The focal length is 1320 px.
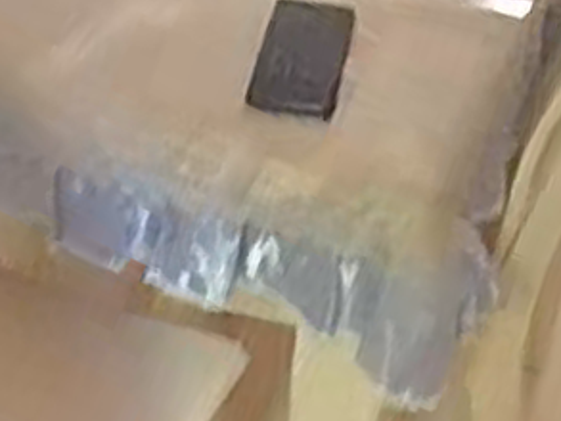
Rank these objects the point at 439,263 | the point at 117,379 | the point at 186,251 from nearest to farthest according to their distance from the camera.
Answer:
1. the point at 439,263
2. the point at 186,251
3. the point at 117,379

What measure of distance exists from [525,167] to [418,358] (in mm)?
362

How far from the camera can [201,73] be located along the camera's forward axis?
1152mm

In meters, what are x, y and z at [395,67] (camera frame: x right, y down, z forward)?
(0.104, -0.129, 1.187)

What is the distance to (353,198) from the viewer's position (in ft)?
3.570

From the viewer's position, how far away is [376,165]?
1090mm

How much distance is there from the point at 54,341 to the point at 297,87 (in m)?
0.426

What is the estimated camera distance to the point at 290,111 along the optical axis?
44.71 inches

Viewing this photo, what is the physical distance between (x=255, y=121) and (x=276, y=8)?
0.524ft

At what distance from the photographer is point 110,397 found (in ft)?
4.529

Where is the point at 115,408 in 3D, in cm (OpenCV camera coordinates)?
(-17.1, 20.6, 138.1)

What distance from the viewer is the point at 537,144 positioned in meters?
1.359

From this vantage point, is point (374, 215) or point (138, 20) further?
point (138, 20)

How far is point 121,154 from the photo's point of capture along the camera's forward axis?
1.153 meters

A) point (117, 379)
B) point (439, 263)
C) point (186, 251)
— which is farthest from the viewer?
point (117, 379)

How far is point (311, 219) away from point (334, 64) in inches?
6.23

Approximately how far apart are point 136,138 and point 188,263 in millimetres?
124

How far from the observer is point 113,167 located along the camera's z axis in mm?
1164

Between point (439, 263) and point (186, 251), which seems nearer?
point (439, 263)

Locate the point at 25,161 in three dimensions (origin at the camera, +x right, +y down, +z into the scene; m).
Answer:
(-0.228, -0.044, 1.190)

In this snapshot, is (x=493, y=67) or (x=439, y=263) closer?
(x=439, y=263)

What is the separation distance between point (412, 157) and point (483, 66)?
0.551 feet

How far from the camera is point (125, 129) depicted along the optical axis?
1139 mm
